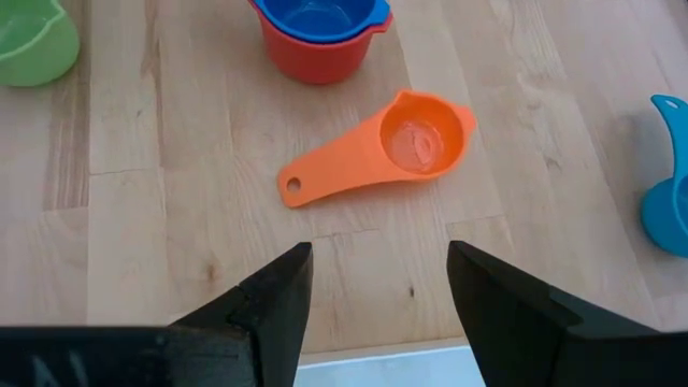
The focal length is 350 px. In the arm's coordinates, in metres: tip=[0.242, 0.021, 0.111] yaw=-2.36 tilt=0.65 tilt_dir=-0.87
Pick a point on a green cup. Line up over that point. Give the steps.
Green cup: pixel (39, 37)
Spot straight below the gripper: (350, 275)
Gap right in the image ~ -0.193 m
Gap up in the image ~ 0.135 m
Image right, in the arm's axes = (cos(yaw), sin(yaw)) = (cos(-2.36), sin(-2.36)) = (-0.710, -0.704)
Image up, in the arm's axes = (-sin(yaw), cos(yaw)) = (0.704, -0.710)
Move = gap right * image right + gap up * image up = -0.193 * (-0.710, -0.704) + 0.135 * (0.704, -0.710) = (0.232, 0.040) m
Goal = tip + move = (0.242, 0.021) + (0.232, 0.040) = (0.474, 0.061) m
Distance to move = sqrt(0.232**2 + 0.040**2) = 0.235 m
Lined up to begin with (within 0.02 m)? 0.235 >= 0.02, so no
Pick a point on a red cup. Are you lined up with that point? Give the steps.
Red cup: pixel (316, 63)
Spot straight below the gripper: (350, 275)
Gap right in the image ~ -0.026 m
Gap up in the image ~ 0.137 m
Image right, in the arm's axes = (cos(yaw), sin(yaw)) = (cos(-2.36), sin(-2.36)) = (-0.710, -0.704)
Image up, in the arm's axes = (-sin(yaw), cos(yaw)) = (0.704, -0.710)
Move = gap right * image right + gap up * image up = -0.026 * (-0.710, -0.704) + 0.137 * (0.704, -0.710) = (0.115, -0.079) m
Goal = tip + move = (0.242, 0.021) + (0.115, -0.079) = (0.357, -0.058) m
Distance to move = sqrt(0.115**2 + (-0.079)**2) = 0.140 m
Lined up (within 0.02 m)? 0.140 >= 0.02, so no
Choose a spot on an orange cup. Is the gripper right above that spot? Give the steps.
Orange cup: pixel (404, 146)
Spot straight below the gripper: (350, 275)
Gap right in the image ~ 0.039 m
Gap up in the image ~ 0.091 m
Image right, in the arm's axes = (cos(yaw), sin(yaw)) = (cos(-2.36), sin(-2.36)) = (-0.710, -0.704)
Image up, in the arm's axes = (-sin(yaw), cos(yaw)) = (0.704, -0.710)
Move = gap right * image right + gap up * image up = 0.039 * (-0.710, -0.704) + 0.091 * (0.704, -0.710) = (0.036, -0.092) m
Goal = tip + move = (0.242, 0.021) + (0.036, -0.092) = (0.278, -0.071) m
Distance to move = sqrt(0.036**2 + (-0.092)**2) = 0.099 m
Lined up (within 0.02 m)? 0.099 >= 0.02, so no
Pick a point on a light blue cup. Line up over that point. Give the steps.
Light blue cup: pixel (664, 202)
Spot straight below the gripper: (350, 275)
Gap right in the image ~ 0.221 m
Gap up in the image ~ 0.051 m
Image right, in the arm's axes = (cos(yaw), sin(yaw)) = (cos(-2.36), sin(-2.36)) = (-0.710, -0.704)
Image up, in the arm's axes = (-sin(yaw), cos(yaw)) = (0.704, -0.710)
Move = gap right * image right + gap up * image up = 0.221 * (-0.710, -0.704) + 0.051 * (0.704, -0.710) = (-0.121, -0.192) m
Goal = tip + move = (0.242, 0.021) + (-0.121, -0.192) = (0.121, -0.171) m
Distance to move = sqrt((-0.121)**2 + (-0.192)**2) = 0.227 m
Lined up to begin with (within 0.02 m)? 0.227 >= 0.02, so no
